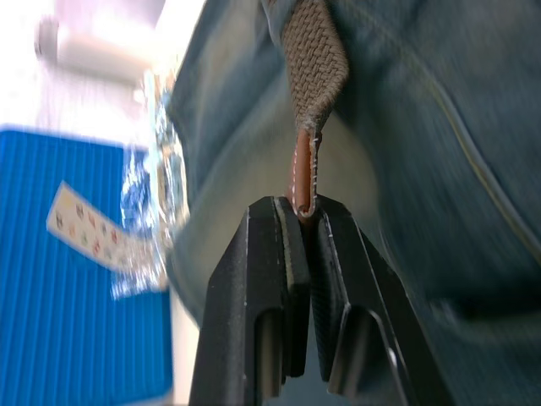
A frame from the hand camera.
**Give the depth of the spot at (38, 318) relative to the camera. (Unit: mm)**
It's 393 mm away.

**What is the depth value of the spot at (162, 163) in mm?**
Its depth is about 420 mm.

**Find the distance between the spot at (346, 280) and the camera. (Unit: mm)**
Roughly 61 mm from the viewpoint.

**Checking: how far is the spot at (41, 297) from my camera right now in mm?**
Close to 402 mm.

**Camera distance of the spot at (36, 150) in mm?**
Roughly 471 mm from the viewpoint.

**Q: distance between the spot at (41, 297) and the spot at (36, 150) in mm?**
About 209 mm.

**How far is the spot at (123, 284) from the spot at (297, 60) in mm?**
roughly 421 mm

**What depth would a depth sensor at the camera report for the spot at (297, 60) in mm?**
Looks like 116 mm.

